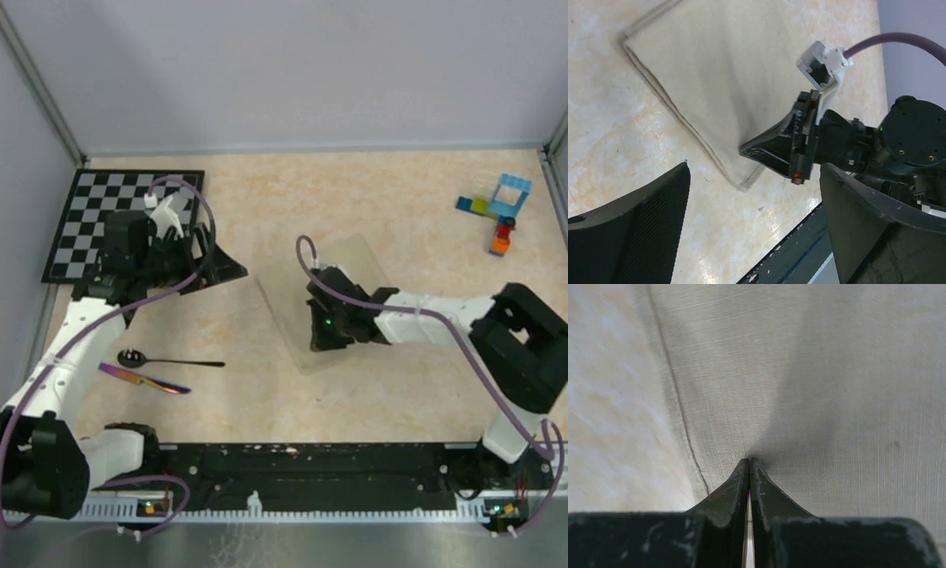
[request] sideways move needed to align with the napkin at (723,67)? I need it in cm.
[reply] Around 4.2 cm to the left.
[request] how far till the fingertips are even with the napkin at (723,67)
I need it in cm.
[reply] The napkin at (723,67): 21.7 cm.
